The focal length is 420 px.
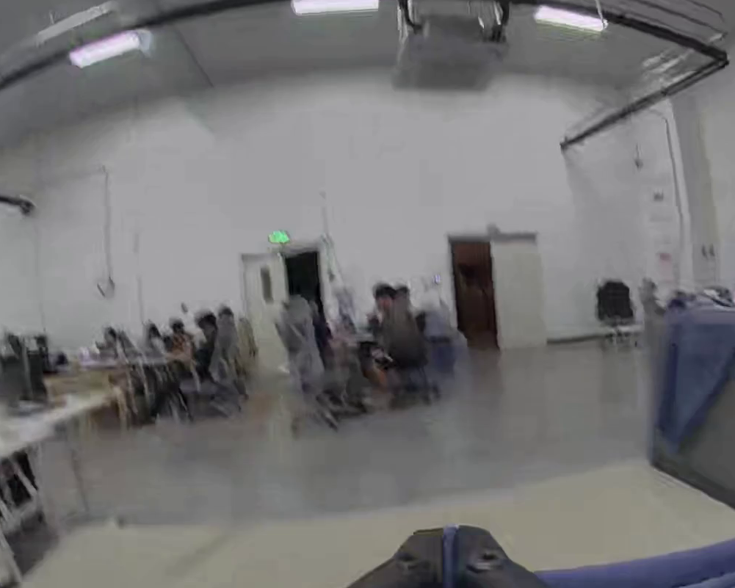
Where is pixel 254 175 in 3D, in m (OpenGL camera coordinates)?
(-2.014, 2.094, -7.117)

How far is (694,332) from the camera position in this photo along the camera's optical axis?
35.89 inches

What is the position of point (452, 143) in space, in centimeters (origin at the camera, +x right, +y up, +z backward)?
(144.1, 274.1, -716.8)

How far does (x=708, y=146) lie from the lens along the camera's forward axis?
18.736 ft

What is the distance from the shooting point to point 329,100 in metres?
7.15

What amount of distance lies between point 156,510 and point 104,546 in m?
1.58

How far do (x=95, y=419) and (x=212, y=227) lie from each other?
3.76m

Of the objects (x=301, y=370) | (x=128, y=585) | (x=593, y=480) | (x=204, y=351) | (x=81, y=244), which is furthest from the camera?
(x=81, y=244)

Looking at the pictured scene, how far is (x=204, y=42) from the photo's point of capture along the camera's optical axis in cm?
578.4

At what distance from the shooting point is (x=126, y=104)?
7.07 metres

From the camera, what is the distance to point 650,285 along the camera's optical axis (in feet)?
13.85

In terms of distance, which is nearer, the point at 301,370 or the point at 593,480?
the point at 593,480

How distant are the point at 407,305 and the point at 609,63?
20.737 ft

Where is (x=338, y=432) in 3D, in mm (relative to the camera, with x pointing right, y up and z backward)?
(-285, -1249, -3671)

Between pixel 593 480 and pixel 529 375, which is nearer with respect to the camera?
pixel 593 480

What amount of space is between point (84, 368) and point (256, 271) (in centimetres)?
327.4

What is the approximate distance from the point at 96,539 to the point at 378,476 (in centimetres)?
196.0

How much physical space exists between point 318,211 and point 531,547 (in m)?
6.72

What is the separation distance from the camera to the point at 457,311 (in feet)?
23.43

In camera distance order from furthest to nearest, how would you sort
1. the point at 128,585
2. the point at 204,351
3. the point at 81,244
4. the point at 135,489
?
the point at 81,244 → the point at 204,351 → the point at 135,489 → the point at 128,585

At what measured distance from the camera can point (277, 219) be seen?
7.11m

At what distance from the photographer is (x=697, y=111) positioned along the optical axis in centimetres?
585.7

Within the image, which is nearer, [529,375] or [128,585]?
[128,585]
